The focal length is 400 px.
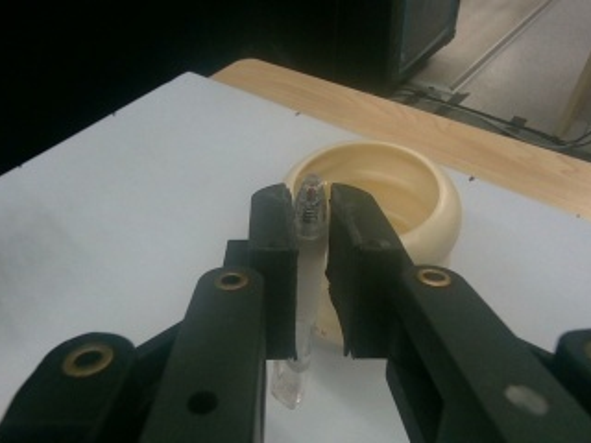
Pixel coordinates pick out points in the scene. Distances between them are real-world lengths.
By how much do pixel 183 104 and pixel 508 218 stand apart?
1.245 ft

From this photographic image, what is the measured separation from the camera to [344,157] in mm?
252

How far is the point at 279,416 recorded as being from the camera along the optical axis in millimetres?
235

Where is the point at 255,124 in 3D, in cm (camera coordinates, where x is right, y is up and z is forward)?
(-4.5, 10.8, 44.7)

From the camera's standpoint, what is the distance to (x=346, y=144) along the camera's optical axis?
247 millimetres

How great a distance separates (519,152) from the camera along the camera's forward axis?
408 millimetres

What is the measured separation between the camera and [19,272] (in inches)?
12.90

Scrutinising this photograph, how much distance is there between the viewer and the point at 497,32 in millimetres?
2156

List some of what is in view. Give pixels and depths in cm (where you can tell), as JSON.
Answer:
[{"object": "cream pot", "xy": [407, 191], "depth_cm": 24.1}, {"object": "clear pen", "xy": [309, 277]}]

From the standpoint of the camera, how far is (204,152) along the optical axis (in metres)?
0.42

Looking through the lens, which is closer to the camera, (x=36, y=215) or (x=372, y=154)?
(x=372, y=154)

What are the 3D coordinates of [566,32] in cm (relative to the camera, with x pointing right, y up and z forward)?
(137.8, 96.6, 209.0)

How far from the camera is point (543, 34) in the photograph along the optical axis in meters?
2.10

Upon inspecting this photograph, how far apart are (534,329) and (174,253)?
265 mm

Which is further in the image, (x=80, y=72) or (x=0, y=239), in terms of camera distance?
(x=80, y=72)

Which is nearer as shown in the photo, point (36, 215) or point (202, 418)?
point (202, 418)

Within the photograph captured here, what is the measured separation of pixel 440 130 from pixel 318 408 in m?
0.33

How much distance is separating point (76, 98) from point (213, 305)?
0.92 meters
